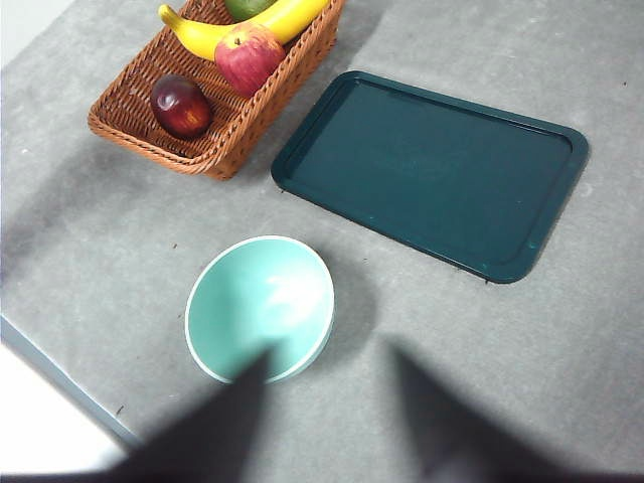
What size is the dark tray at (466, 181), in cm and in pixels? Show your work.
Actual size: about 26.7 cm
Edges: (311, 110), (556, 216)
Size in the image = sqrt((556 - 311)^2 + (216 - 110)^2) = 267 px
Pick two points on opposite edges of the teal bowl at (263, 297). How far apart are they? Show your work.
Actual size: about 10.0 cm
Edges: (259, 236), (259, 353)
Size in the image = 353 - 236 = 117 px
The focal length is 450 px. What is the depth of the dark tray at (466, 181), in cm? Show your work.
Depth = focal length * actual size / size in the image = 450 * 26.7 / 267 = 45.0 cm
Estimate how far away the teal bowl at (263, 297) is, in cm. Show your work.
Depth = focal length * actual size / size in the image = 450 * 10.0 / 117 = 38.5 cm
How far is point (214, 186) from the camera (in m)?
0.49
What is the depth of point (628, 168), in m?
0.38
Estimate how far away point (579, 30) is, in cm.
46.4
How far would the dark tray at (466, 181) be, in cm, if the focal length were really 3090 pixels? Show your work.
Depth = focal length * actual size / size in the image = 3090 * 26.7 / 267 = 309.0 cm
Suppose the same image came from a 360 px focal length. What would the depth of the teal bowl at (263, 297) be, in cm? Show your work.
Depth = focal length * actual size / size in the image = 360 * 10.0 / 117 = 30.8 cm
